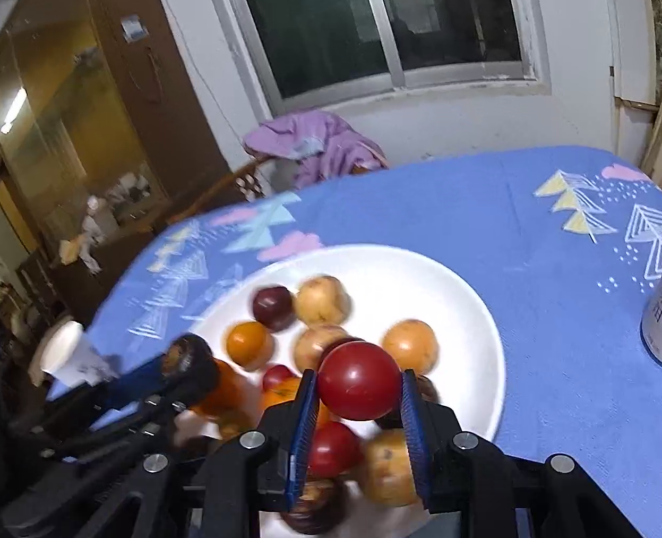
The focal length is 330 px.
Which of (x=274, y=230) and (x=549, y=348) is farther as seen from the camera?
(x=274, y=230)

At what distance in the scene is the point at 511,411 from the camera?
0.17 meters

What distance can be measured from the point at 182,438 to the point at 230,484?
0.19 m

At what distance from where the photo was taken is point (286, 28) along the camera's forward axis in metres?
1.11

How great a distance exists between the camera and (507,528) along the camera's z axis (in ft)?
0.13

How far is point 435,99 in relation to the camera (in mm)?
1059

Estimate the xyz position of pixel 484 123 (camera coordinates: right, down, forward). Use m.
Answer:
(0.563, -0.564, 1.050)

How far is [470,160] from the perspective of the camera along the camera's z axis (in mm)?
428

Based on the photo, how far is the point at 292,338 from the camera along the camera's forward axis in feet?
0.91

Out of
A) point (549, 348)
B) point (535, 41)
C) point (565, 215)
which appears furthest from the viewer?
point (535, 41)

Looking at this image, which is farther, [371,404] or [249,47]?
[249,47]

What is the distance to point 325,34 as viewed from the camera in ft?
3.62

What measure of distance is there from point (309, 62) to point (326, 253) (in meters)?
1.25

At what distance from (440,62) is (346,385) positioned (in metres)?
1.35

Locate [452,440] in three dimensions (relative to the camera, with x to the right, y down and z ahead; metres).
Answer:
(0.031, 0.044, 0.072)

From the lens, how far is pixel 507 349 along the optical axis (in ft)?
0.68

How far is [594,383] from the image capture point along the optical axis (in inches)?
6.21

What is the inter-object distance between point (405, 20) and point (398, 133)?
485 mm

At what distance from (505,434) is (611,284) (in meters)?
0.17

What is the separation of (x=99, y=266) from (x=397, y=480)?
58.67 inches

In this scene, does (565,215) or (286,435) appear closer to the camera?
(286,435)

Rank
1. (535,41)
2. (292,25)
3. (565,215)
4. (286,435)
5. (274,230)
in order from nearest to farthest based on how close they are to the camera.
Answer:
1. (286,435)
2. (565,215)
3. (274,230)
4. (535,41)
5. (292,25)

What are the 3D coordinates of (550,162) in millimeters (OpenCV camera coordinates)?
(305, -160, 370)
